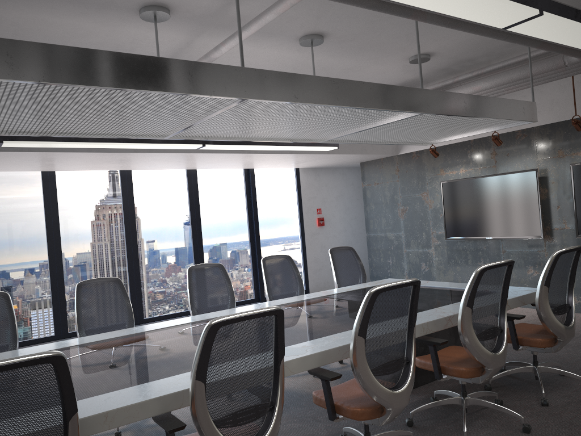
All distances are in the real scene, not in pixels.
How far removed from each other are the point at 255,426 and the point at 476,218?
6131mm

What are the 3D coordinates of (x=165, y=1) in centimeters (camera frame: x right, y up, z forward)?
(-99, 172, 399)

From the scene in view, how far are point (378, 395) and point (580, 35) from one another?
2.32m

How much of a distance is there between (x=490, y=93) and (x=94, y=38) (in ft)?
14.1

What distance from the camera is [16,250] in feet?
23.7

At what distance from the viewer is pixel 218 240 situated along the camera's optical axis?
906 centimetres

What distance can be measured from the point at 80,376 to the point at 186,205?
6.00 m

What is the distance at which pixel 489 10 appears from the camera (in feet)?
7.81

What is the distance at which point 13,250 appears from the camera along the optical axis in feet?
23.6

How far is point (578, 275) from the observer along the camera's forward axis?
21.6 feet

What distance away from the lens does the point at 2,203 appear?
7.16 metres

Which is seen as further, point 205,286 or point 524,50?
point 524,50

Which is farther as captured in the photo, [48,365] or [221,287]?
[221,287]

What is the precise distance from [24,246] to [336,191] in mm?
5904

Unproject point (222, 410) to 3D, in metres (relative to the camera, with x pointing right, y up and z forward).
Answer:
(-0.31, -0.88, 2.31)

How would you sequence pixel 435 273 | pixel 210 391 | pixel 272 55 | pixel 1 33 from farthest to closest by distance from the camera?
pixel 435 273 → pixel 272 55 → pixel 1 33 → pixel 210 391

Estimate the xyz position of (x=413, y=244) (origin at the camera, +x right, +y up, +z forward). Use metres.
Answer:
(2.17, -0.46, 8.85)

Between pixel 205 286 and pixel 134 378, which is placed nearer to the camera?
pixel 134 378

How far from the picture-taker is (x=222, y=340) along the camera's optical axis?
2.24m

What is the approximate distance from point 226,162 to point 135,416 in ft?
19.5

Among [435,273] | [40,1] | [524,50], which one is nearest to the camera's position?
[40,1]

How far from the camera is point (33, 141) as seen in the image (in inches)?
185

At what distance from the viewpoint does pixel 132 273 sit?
320 inches
